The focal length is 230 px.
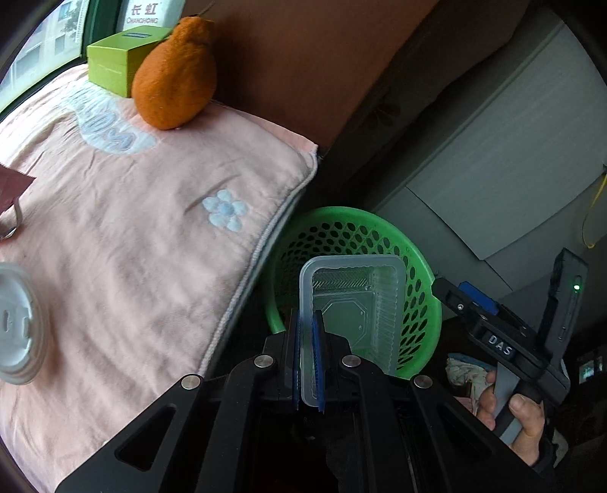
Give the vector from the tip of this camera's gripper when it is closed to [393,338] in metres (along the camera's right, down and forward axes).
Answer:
(0.057, 0.015, 0.001)

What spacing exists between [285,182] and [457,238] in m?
0.57

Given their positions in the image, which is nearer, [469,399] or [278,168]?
[278,168]

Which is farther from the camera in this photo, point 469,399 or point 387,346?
point 469,399

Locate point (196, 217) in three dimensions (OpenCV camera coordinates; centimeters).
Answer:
(-9.4, -3.6, 18.9)

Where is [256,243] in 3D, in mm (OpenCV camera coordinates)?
(-41, -13, 202)

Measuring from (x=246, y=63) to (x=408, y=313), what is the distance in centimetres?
45.1

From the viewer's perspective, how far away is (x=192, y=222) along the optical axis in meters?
0.18

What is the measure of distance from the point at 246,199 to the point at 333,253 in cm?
23.9

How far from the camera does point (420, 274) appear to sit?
0.35 meters

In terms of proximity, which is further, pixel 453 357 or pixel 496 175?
pixel 453 357

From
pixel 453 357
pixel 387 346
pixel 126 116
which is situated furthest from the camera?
pixel 453 357

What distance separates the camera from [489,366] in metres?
0.52

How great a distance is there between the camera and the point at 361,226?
0.37m

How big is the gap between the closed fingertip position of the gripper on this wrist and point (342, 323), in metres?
0.03

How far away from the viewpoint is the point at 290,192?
0.24 metres

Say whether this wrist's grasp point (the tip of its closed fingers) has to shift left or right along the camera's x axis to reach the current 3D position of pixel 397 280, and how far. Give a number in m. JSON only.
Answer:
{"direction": "right", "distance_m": 0.059}

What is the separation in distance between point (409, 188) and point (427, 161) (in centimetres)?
8.9

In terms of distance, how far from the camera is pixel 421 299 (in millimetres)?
345

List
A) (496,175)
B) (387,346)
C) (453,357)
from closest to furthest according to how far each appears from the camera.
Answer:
(387,346)
(496,175)
(453,357)

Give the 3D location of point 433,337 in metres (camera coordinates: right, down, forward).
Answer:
(0.185, 0.113, 0.280)

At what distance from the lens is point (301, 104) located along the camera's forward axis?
249 mm

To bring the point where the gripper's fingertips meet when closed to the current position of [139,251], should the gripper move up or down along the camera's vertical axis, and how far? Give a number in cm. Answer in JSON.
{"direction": "up", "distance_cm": 4.0}

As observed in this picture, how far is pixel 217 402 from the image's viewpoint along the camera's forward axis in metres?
0.06

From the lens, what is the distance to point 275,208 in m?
0.23

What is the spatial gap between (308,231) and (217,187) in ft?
0.53

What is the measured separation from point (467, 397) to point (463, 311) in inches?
23.67
